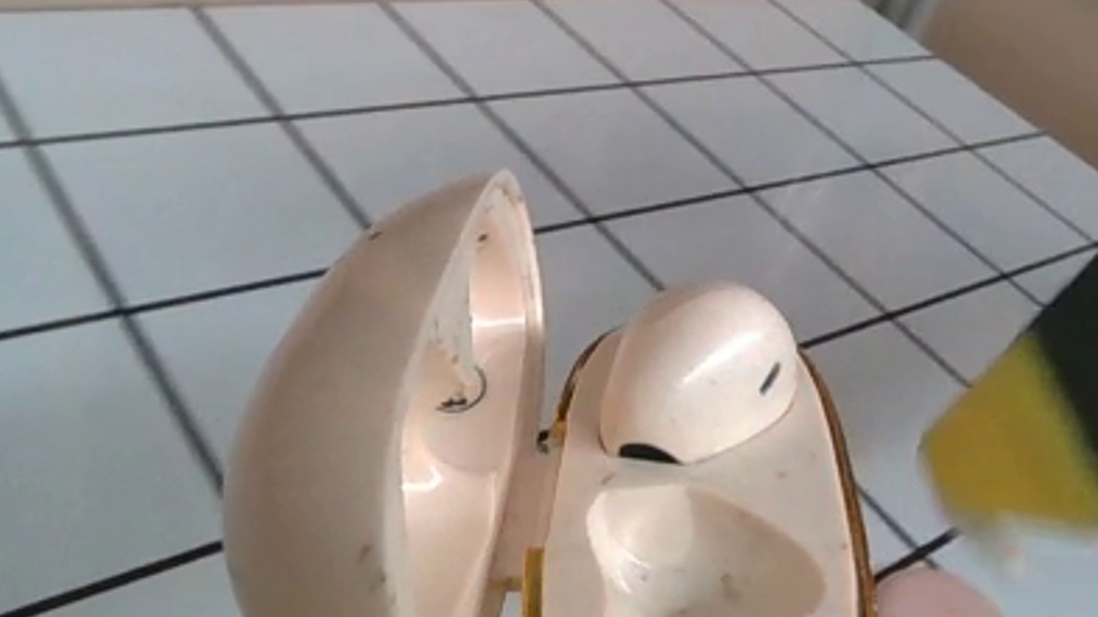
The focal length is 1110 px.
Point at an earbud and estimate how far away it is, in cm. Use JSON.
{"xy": [705, 369], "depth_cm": 8.4}
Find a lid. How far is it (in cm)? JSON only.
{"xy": [381, 453], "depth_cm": 6.0}
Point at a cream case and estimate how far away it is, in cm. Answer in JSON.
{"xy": [674, 531], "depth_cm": 7.7}
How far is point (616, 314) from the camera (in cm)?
44.2
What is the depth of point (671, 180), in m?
0.540
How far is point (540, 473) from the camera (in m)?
0.085
